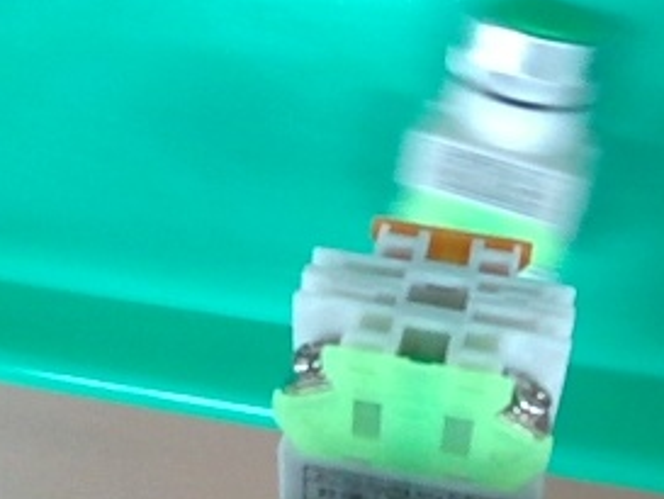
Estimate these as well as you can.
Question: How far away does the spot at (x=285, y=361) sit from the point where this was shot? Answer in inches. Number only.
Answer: 10.7

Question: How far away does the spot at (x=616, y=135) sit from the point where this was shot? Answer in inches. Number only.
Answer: 8.7

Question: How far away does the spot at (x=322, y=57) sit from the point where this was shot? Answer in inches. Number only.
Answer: 9.3

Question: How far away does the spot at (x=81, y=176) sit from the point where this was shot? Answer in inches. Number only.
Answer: 11.0

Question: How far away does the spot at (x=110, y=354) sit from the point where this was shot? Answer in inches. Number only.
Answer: 11.2

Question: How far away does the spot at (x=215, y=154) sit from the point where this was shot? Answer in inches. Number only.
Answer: 10.3

